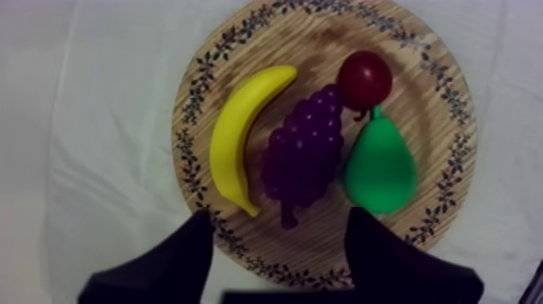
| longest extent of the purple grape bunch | 14.0cm |
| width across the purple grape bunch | 6.5cm |
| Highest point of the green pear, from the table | 6.1cm |
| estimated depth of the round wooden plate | 27.6cm |
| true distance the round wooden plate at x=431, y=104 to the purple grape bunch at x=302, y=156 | 13.9cm |
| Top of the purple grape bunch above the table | 5.3cm |
